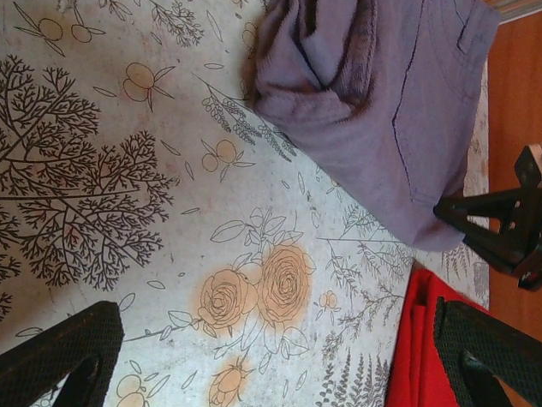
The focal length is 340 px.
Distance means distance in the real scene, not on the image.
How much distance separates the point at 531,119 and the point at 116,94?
2.108ft

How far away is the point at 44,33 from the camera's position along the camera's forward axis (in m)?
0.104

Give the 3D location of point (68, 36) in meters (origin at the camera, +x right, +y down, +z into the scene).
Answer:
(-0.067, -0.055, 0.108)

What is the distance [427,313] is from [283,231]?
17.3cm

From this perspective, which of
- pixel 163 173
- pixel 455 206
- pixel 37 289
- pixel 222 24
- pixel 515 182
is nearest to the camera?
pixel 37 289

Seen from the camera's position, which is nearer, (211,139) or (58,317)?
(58,317)

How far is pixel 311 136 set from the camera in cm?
17.1

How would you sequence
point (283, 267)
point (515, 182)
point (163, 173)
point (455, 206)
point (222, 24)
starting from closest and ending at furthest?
1. point (163, 173)
2. point (222, 24)
3. point (283, 267)
4. point (455, 206)
5. point (515, 182)

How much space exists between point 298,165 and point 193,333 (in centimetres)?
10.4

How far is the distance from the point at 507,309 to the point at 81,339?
2.033 ft

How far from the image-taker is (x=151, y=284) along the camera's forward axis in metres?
0.127

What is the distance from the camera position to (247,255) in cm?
16.2

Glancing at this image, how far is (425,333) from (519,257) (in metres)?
0.096

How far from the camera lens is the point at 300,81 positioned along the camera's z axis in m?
0.174

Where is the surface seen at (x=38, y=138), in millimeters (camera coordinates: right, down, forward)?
(-72, -20, 102)

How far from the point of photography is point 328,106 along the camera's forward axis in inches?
6.55

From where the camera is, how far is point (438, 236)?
28.9cm

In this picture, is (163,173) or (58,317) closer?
(58,317)

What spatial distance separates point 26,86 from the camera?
3.94 inches

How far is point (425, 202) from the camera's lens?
27.9 cm

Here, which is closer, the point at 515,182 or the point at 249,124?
the point at 249,124

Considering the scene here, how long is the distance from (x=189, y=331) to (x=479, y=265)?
47.7cm

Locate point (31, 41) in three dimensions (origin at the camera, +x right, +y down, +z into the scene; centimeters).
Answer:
(-7.4, -5.0, 10.1)
